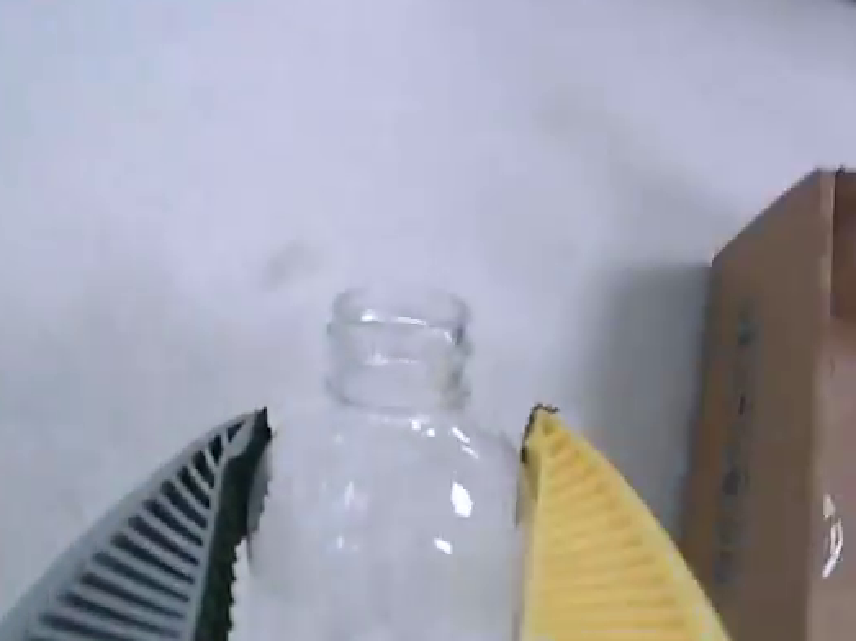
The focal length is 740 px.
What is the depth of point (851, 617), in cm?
20.9
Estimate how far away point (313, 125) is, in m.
0.268
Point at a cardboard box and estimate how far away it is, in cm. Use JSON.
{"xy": [776, 515], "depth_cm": 17.6}
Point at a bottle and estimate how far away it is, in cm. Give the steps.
Location: (387, 538)
Endpoints: (266, 499), (516, 503)
Apparent size = sqrt((516 - 266)^2 + (503 - 499)^2) = 250 px
Actual size: about 3.8 cm
Depth = focal length * actual size / apparent size = 740 * 3.8 / 250 = 11.2 cm
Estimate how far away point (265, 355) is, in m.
0.222
